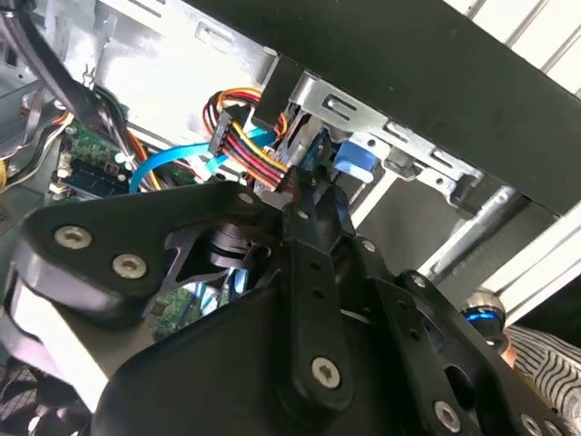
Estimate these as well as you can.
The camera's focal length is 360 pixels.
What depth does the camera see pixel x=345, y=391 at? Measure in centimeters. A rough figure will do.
6
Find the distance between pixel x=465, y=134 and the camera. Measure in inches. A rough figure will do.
5
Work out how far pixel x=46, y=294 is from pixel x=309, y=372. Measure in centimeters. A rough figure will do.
5
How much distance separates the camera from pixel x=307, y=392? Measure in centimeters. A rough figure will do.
6
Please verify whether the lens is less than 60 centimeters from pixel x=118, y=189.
yes
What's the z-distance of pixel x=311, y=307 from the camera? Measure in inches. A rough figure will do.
3
